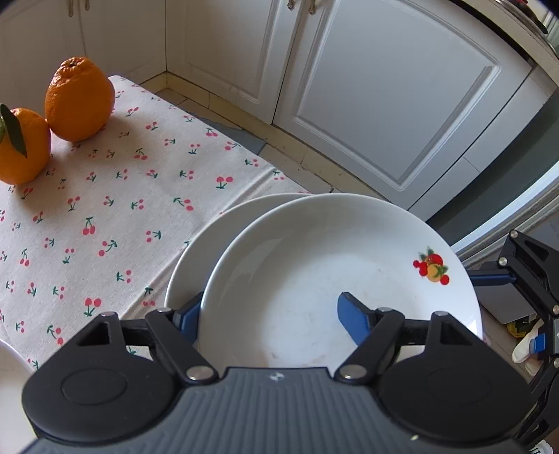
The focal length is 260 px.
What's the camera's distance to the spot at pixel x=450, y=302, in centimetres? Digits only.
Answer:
14.4
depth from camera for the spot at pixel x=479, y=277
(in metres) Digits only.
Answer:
0.143
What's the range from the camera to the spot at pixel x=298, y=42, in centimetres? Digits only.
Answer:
61.3
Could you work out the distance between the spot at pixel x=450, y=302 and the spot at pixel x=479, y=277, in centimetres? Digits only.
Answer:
3.1
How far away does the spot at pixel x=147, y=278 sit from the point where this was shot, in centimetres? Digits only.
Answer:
17.2
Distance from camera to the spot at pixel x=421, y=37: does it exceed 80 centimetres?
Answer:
No.
